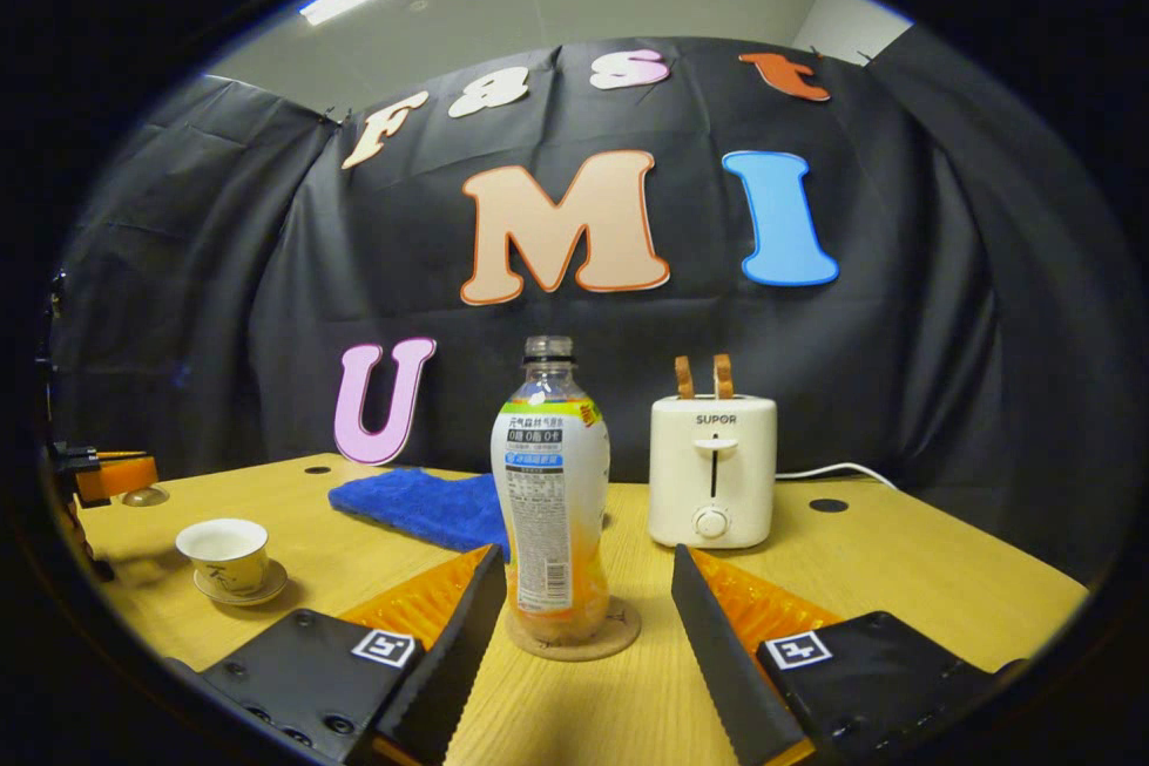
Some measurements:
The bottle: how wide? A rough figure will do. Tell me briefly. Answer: It measures about 6 centimetres.
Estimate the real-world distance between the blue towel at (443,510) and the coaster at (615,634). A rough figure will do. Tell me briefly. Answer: About 26 centimetres.
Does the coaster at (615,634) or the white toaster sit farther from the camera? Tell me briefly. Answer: Farther: the white toaster
